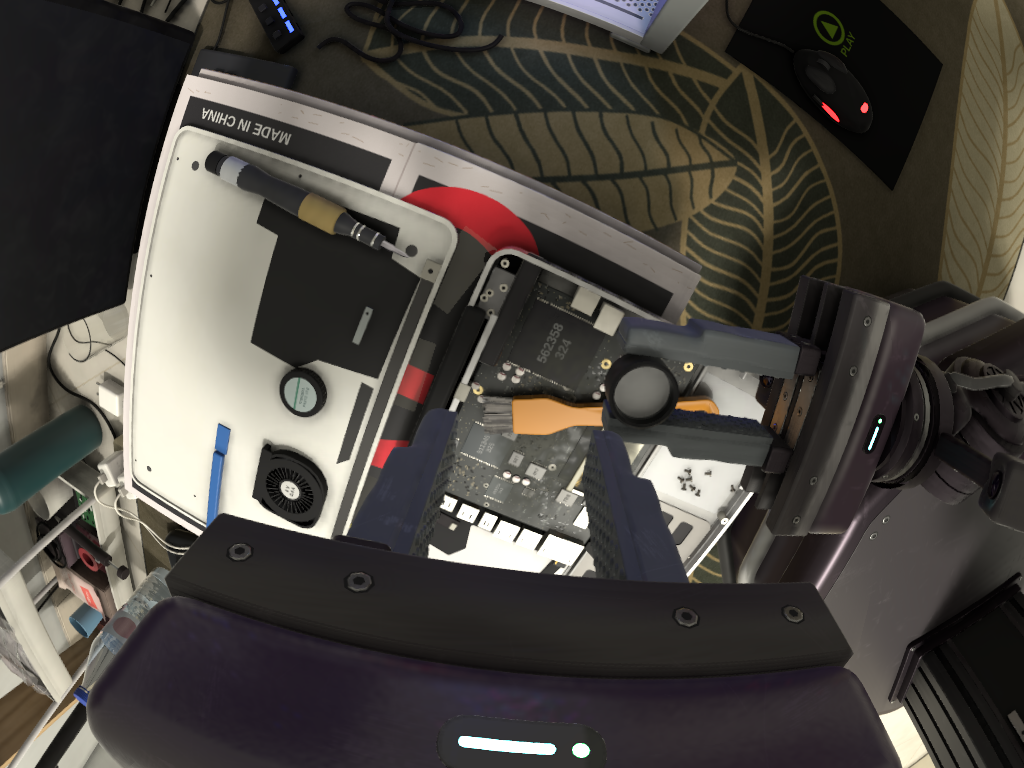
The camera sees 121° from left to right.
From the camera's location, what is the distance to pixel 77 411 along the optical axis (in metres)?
0.56

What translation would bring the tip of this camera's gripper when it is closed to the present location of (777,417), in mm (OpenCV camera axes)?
(121, -5, 40)

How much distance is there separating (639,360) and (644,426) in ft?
0.09

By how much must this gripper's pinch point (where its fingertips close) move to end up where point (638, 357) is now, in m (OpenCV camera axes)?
(0.044, -0.031, 0.013)

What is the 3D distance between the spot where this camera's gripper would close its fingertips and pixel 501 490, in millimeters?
163

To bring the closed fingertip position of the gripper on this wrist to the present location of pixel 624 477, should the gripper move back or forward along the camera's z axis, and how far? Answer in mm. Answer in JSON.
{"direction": "back", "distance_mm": 33}

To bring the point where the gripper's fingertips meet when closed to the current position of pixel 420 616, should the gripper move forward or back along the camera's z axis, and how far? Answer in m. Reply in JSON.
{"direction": "back", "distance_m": 0.101}

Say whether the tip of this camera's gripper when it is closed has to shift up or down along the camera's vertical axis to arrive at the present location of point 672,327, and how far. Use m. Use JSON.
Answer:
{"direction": "up", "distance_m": 0.043}

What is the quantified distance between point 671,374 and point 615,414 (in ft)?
0.08

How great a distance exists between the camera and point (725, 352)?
0.569ft

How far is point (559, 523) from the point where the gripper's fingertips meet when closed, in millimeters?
182

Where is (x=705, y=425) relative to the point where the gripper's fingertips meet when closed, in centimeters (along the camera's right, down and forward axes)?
(7.7, -0.4, 2.7)

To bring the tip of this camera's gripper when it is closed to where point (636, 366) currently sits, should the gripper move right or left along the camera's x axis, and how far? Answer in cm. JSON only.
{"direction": "right", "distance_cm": 4.2}

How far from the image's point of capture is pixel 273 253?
0.28 metres

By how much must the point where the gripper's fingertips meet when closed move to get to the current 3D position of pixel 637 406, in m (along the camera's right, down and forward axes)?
(0.045, -0.012, 0.019)

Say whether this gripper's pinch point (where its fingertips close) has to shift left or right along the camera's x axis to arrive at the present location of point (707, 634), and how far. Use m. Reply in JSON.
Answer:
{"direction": "right", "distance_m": 0.026}

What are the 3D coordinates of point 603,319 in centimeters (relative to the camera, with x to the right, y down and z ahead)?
(5.2, -3.7, 27.1)

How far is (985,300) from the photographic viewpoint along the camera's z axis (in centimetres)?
29.2

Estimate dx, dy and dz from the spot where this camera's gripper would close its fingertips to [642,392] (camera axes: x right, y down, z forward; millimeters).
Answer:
(46, -18, 17)

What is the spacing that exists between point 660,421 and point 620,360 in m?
0.03
